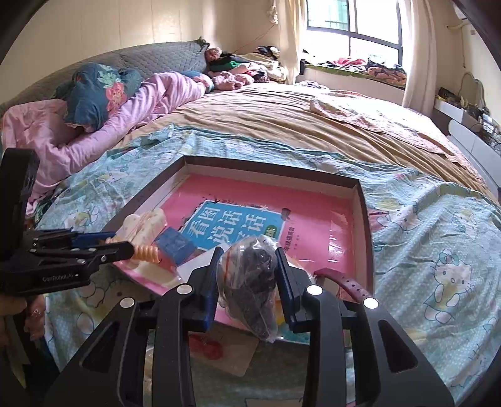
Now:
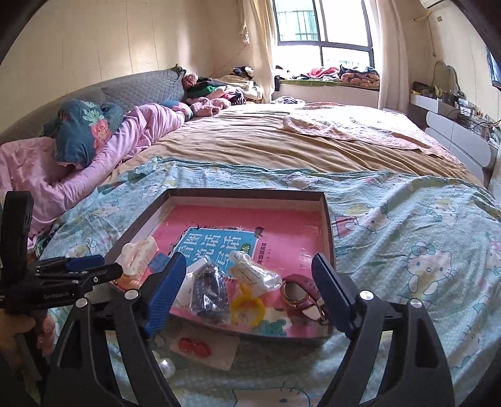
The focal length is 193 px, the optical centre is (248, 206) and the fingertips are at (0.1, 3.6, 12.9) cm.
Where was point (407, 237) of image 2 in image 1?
[436, 243]
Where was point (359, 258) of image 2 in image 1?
[391, 257]
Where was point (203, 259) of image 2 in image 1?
[221, 239]
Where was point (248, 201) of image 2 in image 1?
[273, 178]
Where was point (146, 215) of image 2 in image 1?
[157, 182]
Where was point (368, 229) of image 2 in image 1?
[401, 227]
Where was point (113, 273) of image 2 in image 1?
[124, 252]
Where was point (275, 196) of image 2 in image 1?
[304, 176]
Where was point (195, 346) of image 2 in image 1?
[205, 346]
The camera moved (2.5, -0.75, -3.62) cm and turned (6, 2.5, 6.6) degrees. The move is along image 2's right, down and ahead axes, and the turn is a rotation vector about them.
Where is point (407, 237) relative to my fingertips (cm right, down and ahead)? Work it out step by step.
Same point in image 1: (436, 243)
Lens distortion: too large to triangulate
Depth by eye ≈ 21.3 cm
Right of the camera ≈ 24.0 cm
Down from the camera ≈ 4.8 cm
Offset = (right, down, depth) − fingertips = (24.0, 4.8, 21.3) − (0.1, 3.6, 12.9) = (23.9, 1.2, 8.4) cm
Between the fingers? no
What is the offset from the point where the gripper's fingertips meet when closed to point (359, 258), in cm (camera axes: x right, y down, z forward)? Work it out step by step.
Same point in image 1: (391, 257)
Lens distortion: too large to triangulate
Depth by eye ≈ 21.2 cm
Right of the camera ≈ 14.4 cm
Down from the camera ≈ 6.8 cm
Offset = (right, down, depth) − fingertips = (14.4, 6.8, 21.2) − (0.1, 3.6, 12.9) = (14.3, 3.2, 8.3) cm
Between the fingers? no
